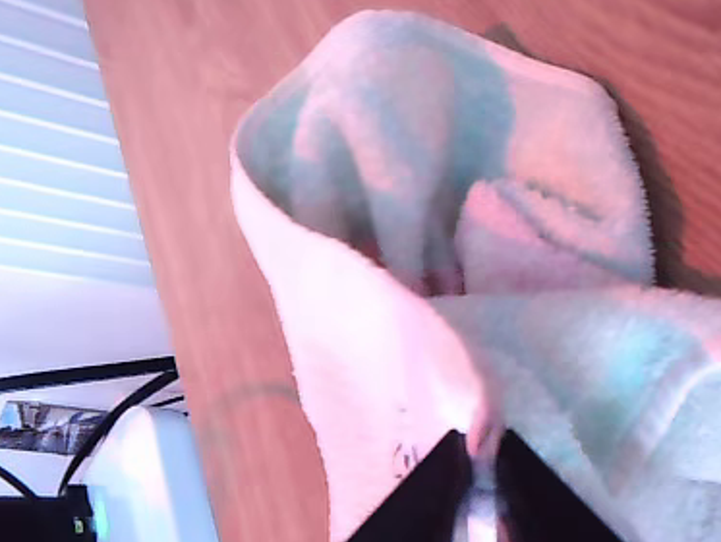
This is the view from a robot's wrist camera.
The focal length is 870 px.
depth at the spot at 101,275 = 1.103m
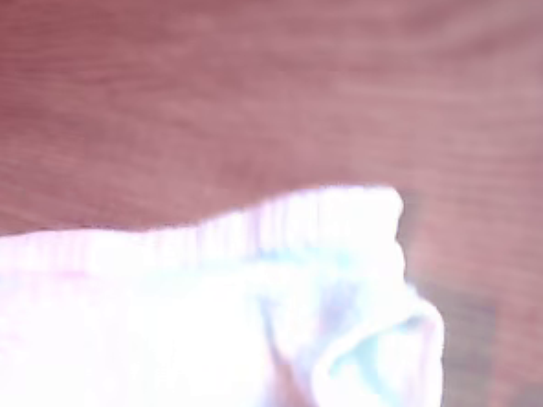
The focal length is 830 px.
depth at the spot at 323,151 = 0.223m
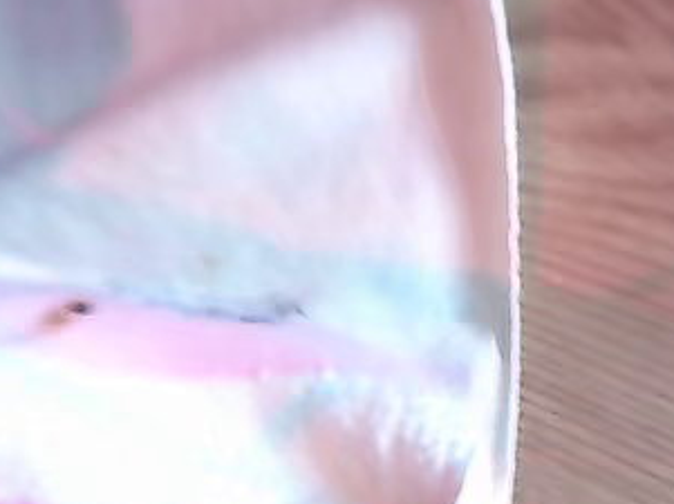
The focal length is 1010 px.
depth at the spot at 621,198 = 0.233m
